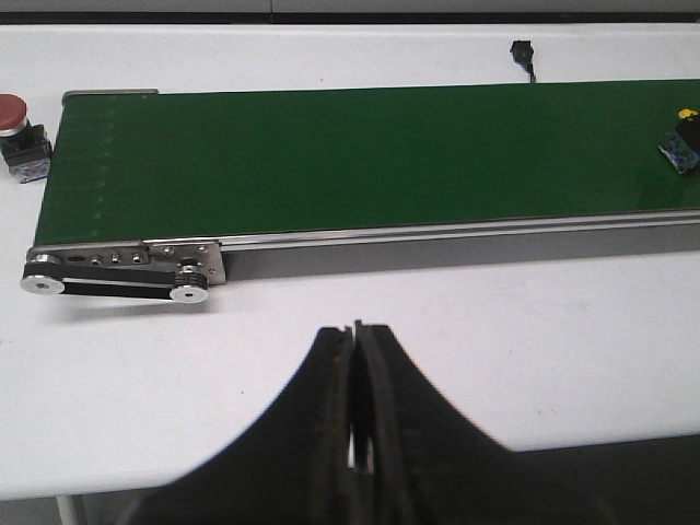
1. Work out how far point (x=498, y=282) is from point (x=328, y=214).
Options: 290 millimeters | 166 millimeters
166 millimeters
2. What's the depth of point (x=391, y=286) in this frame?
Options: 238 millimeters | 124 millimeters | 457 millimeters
457 millimeters
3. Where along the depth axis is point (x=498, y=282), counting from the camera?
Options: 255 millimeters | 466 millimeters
466 millimeters
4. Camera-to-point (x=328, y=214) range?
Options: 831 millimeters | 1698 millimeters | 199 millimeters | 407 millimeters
407 millimeters
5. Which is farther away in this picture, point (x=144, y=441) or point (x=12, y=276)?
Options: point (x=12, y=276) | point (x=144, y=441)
point (x=12, y=276)
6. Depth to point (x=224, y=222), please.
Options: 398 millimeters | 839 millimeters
398 millimeters
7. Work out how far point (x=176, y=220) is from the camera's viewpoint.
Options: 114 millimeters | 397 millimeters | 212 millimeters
397 millimeters
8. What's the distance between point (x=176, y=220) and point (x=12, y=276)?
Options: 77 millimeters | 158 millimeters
158 millimeters
